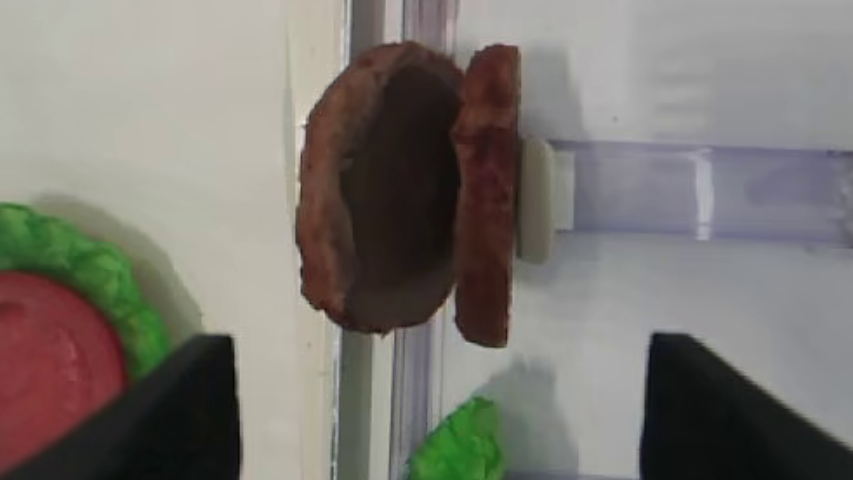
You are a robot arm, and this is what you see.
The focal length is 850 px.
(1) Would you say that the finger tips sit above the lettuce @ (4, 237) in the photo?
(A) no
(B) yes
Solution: A
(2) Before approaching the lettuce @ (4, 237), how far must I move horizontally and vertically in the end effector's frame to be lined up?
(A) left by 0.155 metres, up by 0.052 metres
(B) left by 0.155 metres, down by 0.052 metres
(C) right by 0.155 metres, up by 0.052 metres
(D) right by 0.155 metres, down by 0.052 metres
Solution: B
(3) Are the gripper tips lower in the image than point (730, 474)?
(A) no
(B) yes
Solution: A
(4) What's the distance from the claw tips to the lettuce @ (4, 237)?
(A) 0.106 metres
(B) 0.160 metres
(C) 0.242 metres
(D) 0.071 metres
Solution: C
